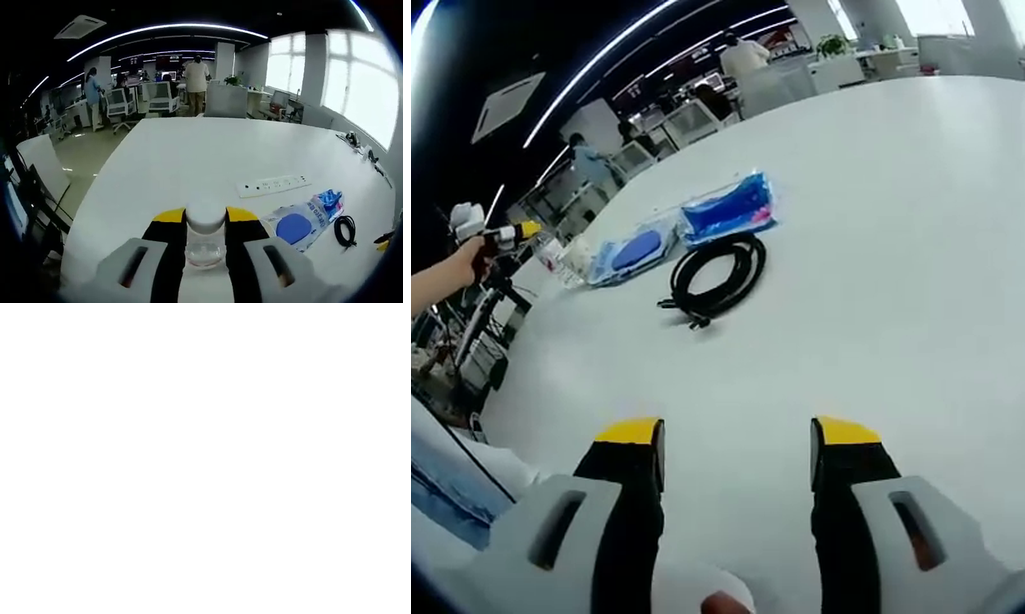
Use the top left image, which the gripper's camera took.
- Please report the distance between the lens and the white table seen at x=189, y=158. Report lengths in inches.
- Approximately 17.8 in.
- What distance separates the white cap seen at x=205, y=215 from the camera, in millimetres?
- Approximately 94 mm.
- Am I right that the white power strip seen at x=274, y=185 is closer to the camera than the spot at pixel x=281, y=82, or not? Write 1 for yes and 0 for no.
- 1
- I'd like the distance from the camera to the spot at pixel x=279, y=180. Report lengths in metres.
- Approximately 0.368 m.
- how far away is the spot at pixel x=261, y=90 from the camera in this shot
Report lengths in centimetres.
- Approximately 303.9 cm.
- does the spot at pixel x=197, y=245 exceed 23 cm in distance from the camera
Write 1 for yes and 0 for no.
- 0
